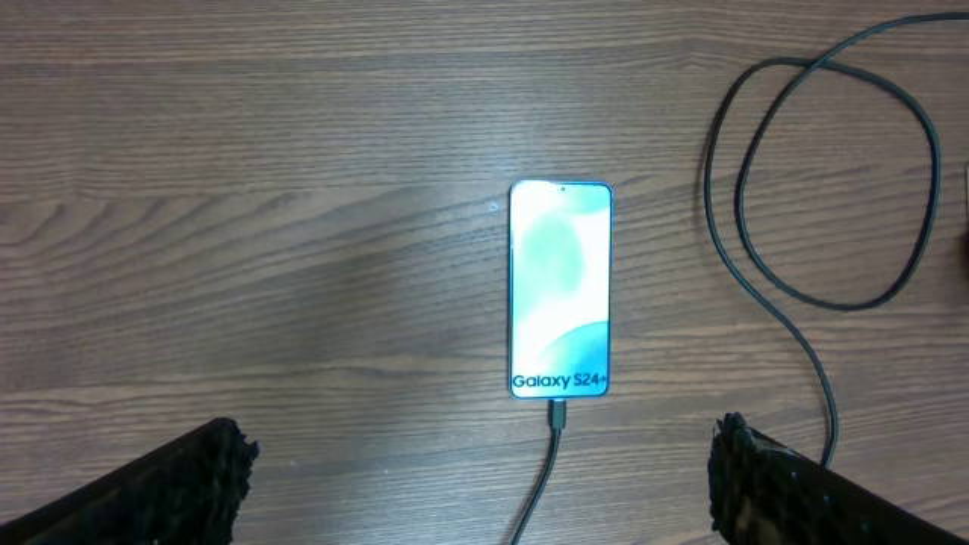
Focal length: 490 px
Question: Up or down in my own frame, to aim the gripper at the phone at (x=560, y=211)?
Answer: down

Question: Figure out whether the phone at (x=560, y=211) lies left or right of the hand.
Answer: right

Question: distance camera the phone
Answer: ~355 mm

